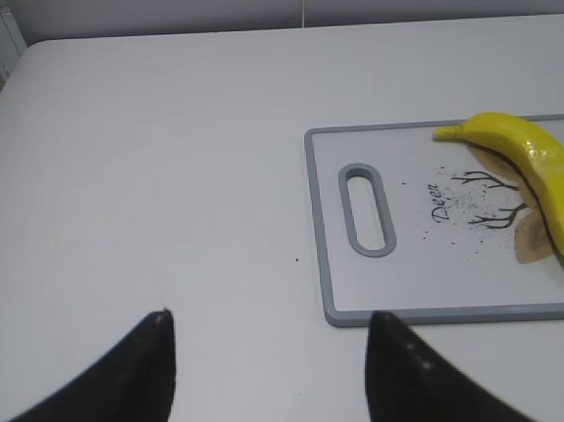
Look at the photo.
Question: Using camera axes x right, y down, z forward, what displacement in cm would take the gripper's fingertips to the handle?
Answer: (8.6, -8.1, 34.3)

